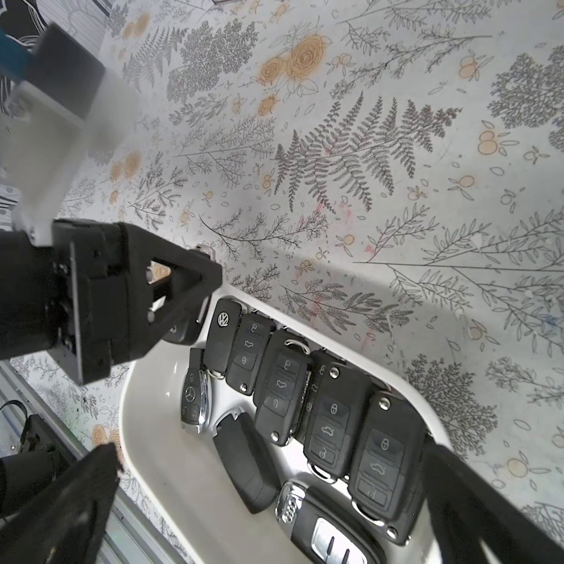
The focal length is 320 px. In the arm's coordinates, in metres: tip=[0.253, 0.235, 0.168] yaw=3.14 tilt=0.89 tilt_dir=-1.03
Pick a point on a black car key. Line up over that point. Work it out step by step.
Black car key: pixel (319, 527)
Spot straight below the gripper: (379, 419)
Error right in the picture ≈ -0.052 m
Error up in the picture ≈ -0.071 m
Picture right, in the arm's axes = (cos(yaw), sin(yaw)) = (cos(3.14), sin(3.14)) = (-1.000, 0.002)
Picture up, in the arm's axes = (-sin(yaw), cos(yaw)) = (-0.002, -1.000)
Move = error right × picture right + error up × picture up = -0.052 × (-1.000, 0.002) + (-0.071) × (-0.002, -1.000) = (0.052, 0.071) m
Goal = tip + move = (0.253, 0.235) + (0.052, 0.071) = (0.305, 0.306) m
Length of the move = √(0.052² + 0.071²) = 0.088 m
Lined up to begin with (within 0.02 m)? 0.088 ≥ 0.02, so no
